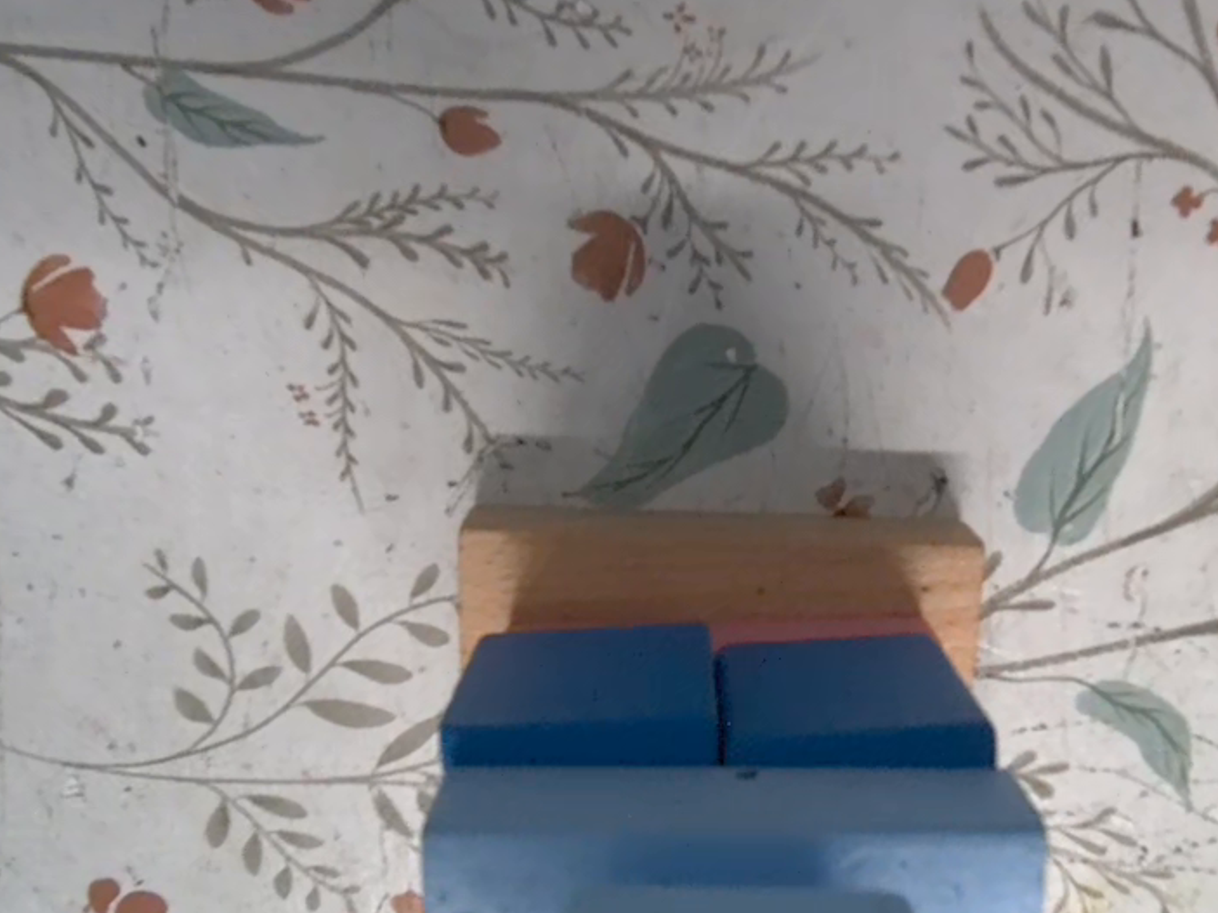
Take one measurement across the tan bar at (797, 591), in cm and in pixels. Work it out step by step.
Real size ≈ 7.5 cm
Endpoints: (459, 580), (985, 598)
Apparent size = √((985 − 459)² + (598 − 580)²) = 526 px
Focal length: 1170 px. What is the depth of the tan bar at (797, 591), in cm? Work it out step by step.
Depth = focal length × real size ÷ apparent size = 1170 × 7.5 ÷ 526 = 16.7 cm
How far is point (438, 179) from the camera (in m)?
0.165
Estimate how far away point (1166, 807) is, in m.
0.196
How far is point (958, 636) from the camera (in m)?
0.170
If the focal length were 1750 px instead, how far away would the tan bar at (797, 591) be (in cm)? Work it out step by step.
Depth = focal length × real size ÷ apparent size = 1750 × 7.5 ÷ 526 = 25.0 cm
